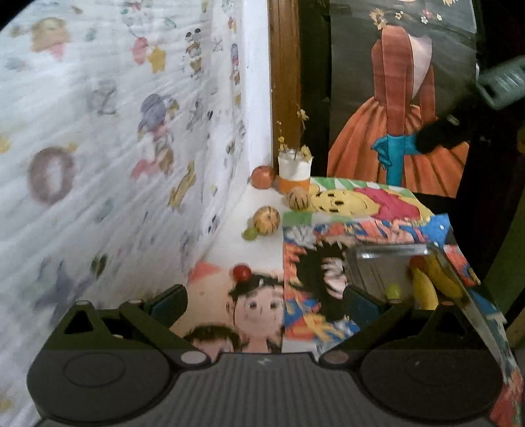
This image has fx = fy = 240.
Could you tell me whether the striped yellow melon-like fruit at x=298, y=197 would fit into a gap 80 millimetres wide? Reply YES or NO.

YES

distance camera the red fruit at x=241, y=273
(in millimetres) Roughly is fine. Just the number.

349

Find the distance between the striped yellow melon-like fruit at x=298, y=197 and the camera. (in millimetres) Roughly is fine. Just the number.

527

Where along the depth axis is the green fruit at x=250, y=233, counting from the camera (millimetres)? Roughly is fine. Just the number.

445

